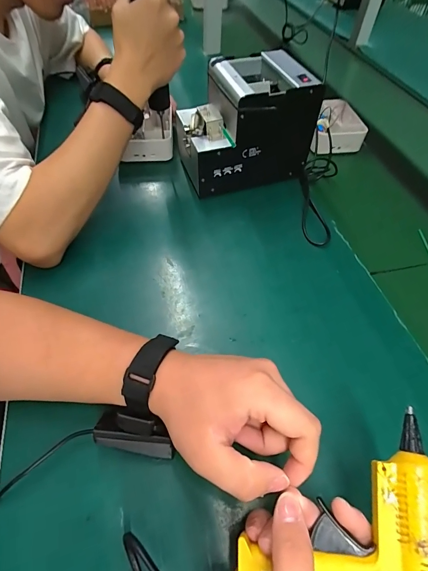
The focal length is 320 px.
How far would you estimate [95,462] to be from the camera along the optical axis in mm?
291

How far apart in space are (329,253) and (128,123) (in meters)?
0.32

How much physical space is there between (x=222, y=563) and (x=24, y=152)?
1.503 ft

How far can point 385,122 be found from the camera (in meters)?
1.07

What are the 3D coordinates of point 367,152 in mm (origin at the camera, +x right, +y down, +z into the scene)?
(293, -252, 609)

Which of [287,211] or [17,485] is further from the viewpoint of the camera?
[287,211]

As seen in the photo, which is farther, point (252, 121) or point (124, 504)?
point (252, 121)

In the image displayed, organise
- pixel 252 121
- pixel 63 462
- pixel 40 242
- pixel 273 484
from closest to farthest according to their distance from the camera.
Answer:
pixel 273 484, pixel 63 462, pixel 40 242, pixel 252 121

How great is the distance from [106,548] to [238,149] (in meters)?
0.47

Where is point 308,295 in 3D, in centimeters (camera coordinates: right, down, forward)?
(11.8, 1.3, 39.8)

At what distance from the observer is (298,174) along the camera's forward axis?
0.52m

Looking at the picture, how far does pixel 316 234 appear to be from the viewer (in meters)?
0.46

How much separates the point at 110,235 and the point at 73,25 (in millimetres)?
587

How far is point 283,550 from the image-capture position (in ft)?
0.62

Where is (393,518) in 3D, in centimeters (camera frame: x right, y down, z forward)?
(11.4, 14.8, 20.3)

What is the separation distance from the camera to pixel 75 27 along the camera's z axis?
28.18 inches

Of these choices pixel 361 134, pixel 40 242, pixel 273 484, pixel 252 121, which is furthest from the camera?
pixel 361 134

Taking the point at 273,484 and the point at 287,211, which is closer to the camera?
the point at 273,484

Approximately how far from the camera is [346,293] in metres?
0.39

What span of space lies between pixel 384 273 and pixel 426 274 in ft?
0.20

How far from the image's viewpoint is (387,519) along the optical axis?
0.20m

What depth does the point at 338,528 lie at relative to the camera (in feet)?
0.70

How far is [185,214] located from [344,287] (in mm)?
256
